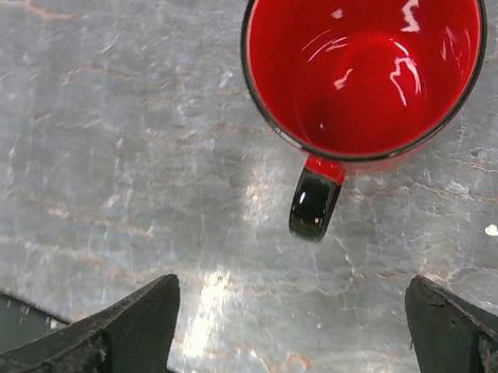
How far off is the red mug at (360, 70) from the hand's fingertips?
=> approx. 14.0 centimeters
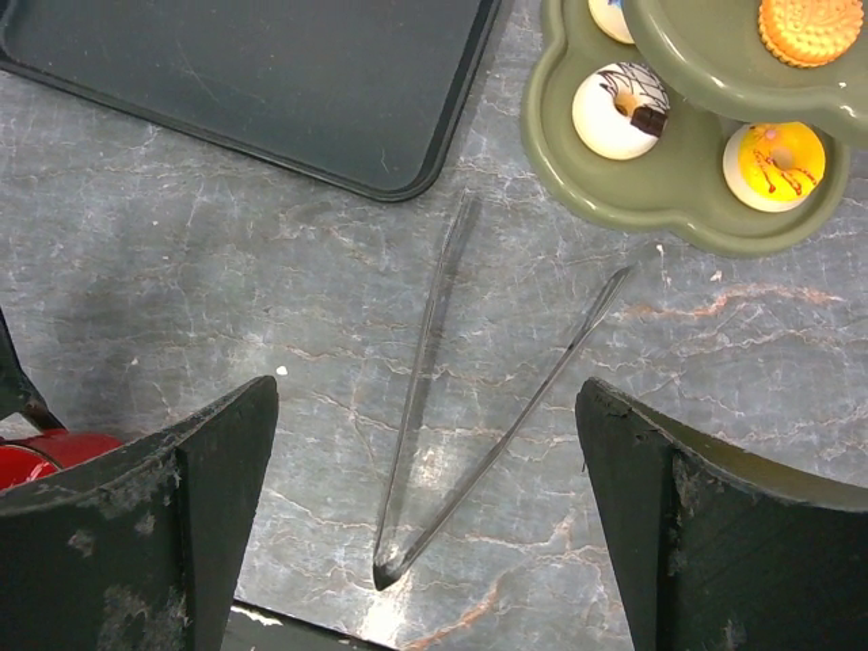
How far off is the white iced doughnut at (621, 102) from the hand's fingertips?
=> approx. 32.3 centimeters
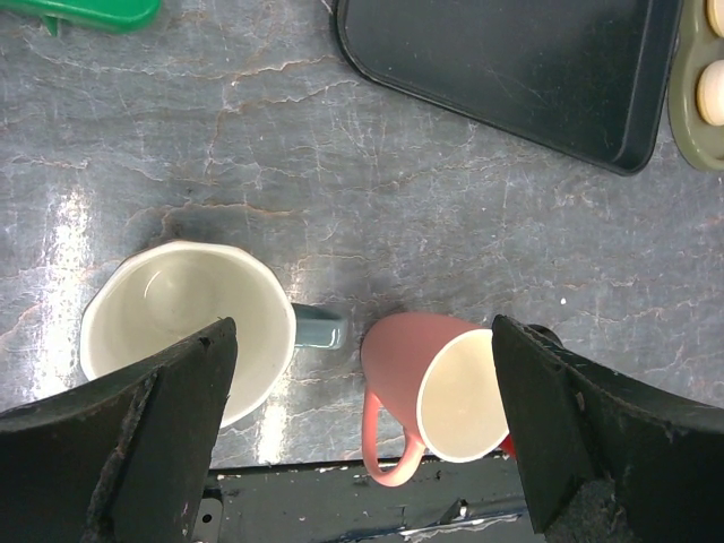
How far off is the pink mug from the hand's fingertips?
=> approx. 11.1 centimeters
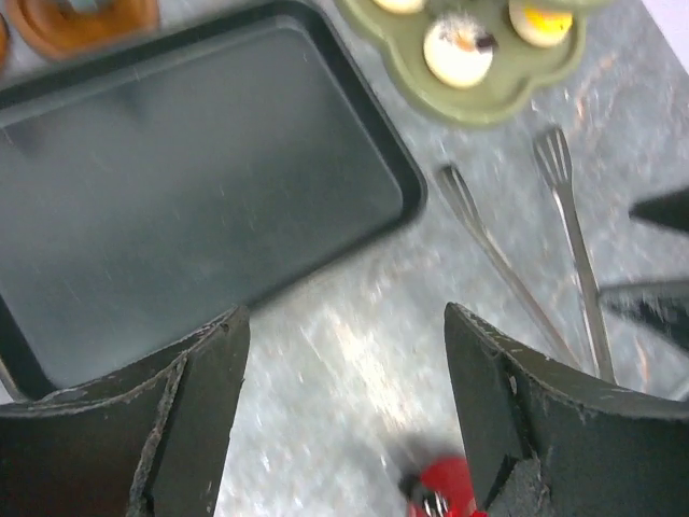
How far off is the wooden coaster at (60, 32) from the hand's fingertips?
=> approx. 35.2 centimeters
